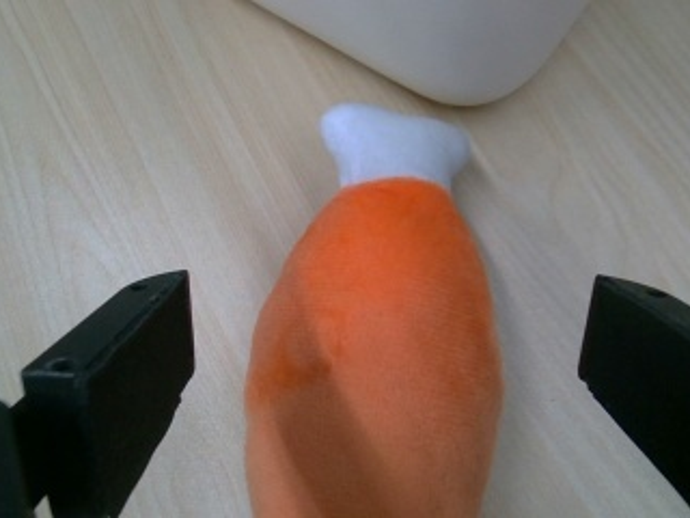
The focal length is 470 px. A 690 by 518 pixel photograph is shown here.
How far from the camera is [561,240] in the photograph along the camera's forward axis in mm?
179

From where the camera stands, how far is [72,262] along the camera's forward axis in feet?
0.597

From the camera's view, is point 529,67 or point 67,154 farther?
point 67,154

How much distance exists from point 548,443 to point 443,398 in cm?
6.7

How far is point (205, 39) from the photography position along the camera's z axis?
20.6 cm

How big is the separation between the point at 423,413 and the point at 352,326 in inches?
1.11

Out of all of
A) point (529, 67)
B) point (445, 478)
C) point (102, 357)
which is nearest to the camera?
point (102, 357)

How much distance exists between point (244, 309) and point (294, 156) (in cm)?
6.5

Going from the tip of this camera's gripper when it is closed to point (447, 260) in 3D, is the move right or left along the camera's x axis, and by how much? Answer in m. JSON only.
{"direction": "right", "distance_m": 0.022}

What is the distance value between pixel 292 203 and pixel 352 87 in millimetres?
58

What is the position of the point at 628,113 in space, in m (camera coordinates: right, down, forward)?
(0.116, -0.060, 0.192)

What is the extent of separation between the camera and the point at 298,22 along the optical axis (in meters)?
0.193

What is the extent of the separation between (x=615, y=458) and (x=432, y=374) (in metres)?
0.088

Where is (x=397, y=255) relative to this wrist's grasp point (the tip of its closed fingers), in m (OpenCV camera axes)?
(0.007, -0.007, 0.019)

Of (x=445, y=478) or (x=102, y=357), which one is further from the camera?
(x=445, y=478)

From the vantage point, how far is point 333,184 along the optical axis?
18.7cm

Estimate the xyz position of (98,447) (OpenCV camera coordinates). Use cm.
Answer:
(-3.3, 2.5, 6.2)

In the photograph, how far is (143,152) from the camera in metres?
0.193

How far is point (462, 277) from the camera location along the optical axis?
0.446 ft

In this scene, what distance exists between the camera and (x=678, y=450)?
7.2 centimetres

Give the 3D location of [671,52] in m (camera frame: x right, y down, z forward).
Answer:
(0.138, -0.087, 0.198)

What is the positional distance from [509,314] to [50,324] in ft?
0.566

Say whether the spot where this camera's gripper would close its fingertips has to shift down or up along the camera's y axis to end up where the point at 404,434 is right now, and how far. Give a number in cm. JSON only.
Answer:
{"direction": "down", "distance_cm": 3.7}

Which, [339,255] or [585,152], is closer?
[339,255]

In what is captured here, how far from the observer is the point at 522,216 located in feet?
0.597

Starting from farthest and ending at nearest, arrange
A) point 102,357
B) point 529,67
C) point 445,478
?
point 529,67
point 445,478
point 102,357

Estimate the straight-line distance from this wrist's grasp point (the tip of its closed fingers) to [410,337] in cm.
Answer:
2.0
